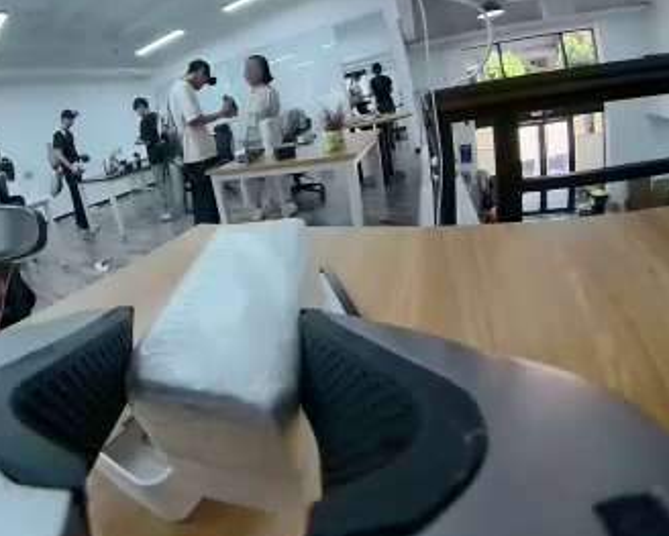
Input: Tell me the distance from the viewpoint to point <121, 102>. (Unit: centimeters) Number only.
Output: 418.8
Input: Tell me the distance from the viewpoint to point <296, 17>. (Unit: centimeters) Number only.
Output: 405.9
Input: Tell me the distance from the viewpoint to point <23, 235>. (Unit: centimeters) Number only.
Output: 9.7
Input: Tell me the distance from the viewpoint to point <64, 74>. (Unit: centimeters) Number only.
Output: 315.2
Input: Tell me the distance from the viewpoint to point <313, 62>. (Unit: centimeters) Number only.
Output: 432.4
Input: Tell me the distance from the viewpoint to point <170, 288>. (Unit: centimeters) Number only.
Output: 53.7
